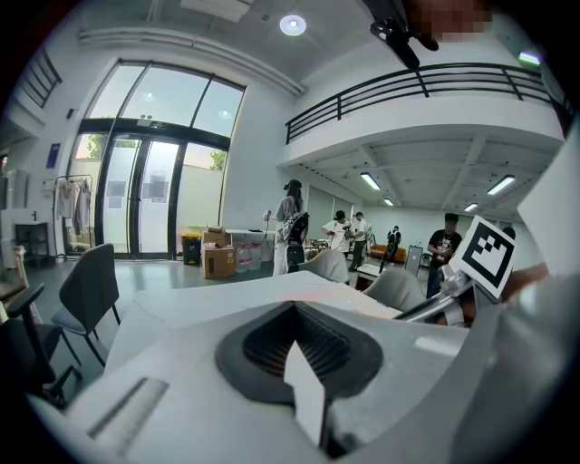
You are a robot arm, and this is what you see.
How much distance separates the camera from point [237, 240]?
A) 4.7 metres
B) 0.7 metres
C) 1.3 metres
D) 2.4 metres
D
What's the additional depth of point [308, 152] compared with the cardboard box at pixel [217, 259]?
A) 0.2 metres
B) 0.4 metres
B
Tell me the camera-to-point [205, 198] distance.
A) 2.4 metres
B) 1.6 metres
A
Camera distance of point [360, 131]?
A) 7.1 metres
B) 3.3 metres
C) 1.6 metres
C
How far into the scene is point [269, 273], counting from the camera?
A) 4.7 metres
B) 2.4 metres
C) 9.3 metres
B
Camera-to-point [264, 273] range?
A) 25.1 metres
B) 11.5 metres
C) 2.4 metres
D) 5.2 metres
C
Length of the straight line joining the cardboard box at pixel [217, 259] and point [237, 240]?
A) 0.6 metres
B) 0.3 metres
A
